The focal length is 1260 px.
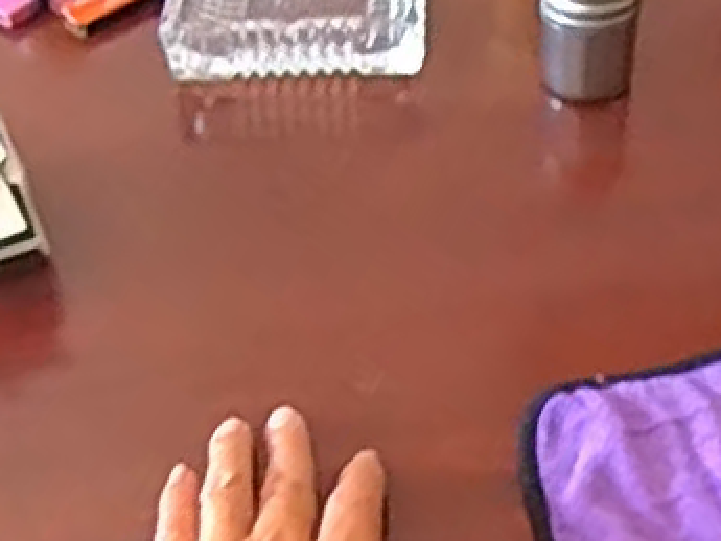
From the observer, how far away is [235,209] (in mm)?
734

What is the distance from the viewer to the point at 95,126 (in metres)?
0.711

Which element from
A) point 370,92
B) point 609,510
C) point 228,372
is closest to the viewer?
point 609,510

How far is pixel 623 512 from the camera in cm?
48.2

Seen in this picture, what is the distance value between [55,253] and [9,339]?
0.048 m

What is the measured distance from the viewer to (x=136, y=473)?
0.517 metres

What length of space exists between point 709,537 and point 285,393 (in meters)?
0.184

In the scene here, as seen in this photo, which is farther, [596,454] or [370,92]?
[370,92]

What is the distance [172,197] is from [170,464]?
9.15 inches

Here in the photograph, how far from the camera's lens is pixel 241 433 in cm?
52.0

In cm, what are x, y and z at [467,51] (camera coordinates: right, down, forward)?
(7.4, -15.2, 87.2)

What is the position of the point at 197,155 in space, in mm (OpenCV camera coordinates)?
(-97, -68, 744)

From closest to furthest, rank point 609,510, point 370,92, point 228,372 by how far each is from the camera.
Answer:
point 609,510, point 228,372, point 370,92

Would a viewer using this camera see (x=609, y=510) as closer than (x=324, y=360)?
Yes

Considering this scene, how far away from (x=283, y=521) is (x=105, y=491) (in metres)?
0.096

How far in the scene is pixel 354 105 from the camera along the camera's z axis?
72.1 centimetres

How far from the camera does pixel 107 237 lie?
66.0cm

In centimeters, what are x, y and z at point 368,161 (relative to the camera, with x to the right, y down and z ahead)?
(0.5, -6.4, 73.5)

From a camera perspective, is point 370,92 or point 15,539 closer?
point 15,539

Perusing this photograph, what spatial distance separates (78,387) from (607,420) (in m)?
0.235

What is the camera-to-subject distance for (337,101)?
2.363 ft

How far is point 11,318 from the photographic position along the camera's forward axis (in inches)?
24.54

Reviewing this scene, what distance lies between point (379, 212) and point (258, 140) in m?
0.083
